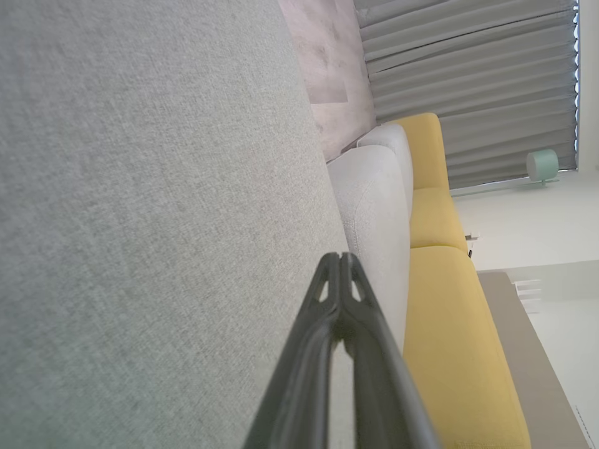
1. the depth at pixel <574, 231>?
73.7in.
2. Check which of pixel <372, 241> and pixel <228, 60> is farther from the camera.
Pixel <372, 241>.
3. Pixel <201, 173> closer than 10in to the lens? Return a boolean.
True
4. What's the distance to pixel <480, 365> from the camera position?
33.4in.
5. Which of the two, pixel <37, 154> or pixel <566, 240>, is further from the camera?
Pixel <566, 240>.
